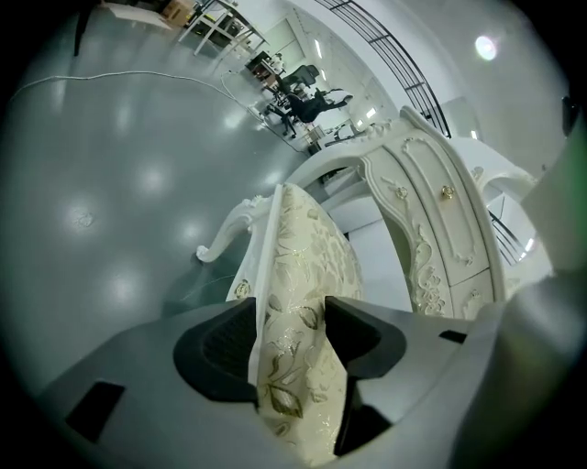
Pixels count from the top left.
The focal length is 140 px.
Taking depth into account, what's the distance between point 253,131 and point 284,140 (m)? -> 0.70 m
how far away is point 290,106 from the camera in this shot
Give it in m. -> 1.59 m
Is point 253,131 or point 318,149 the nearer one? -> point 253,131
camera to point 372,221 distance pls
Give it in m. -> 1.65 m
